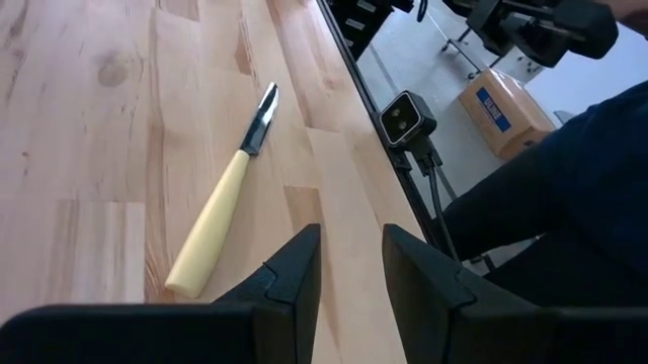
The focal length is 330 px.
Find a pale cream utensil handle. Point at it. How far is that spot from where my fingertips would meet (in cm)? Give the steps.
Where the fingertips would meet: at (356, 242), depth ~ 11.0 cm
Pale cream utensil handle: at (194, 264), depth ~ 17.3 cm
Forward = object depth - fingertip depth = 17.3 - 11.0 = 6.3 cm
Right of the fingertips ~ -7.9 cm
Down from the fingertips ~ 2.3 cm
Distance = sqrt(forward**2 + right**2 + down**2) = sqrt(6.3**2 + (-7.9)**2 + 2.3**2) = 10.4 cm
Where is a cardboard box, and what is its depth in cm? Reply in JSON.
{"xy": [511, 120], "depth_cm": 240.3}
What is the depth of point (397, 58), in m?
2.834
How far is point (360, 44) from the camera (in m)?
0.752
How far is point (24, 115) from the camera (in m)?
0.185
